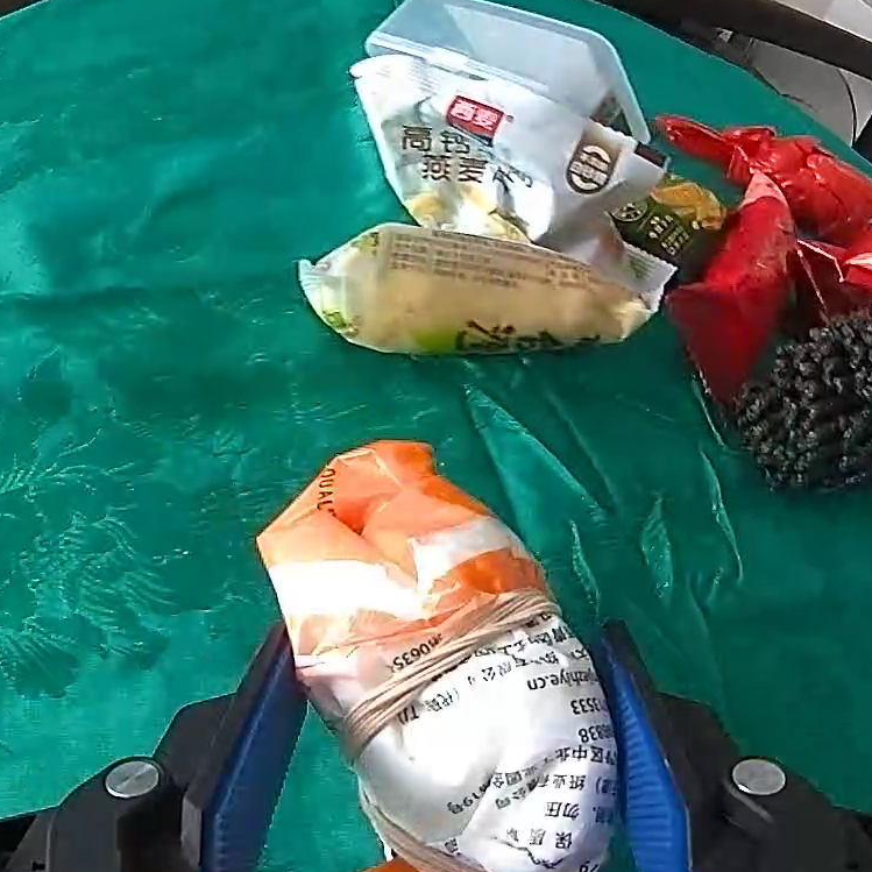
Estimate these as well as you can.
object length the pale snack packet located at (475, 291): 93mm.
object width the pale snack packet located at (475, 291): 30mm.
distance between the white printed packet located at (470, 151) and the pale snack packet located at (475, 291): 49mm.
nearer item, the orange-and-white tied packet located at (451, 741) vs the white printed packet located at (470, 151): The orange-and-white tied packet.
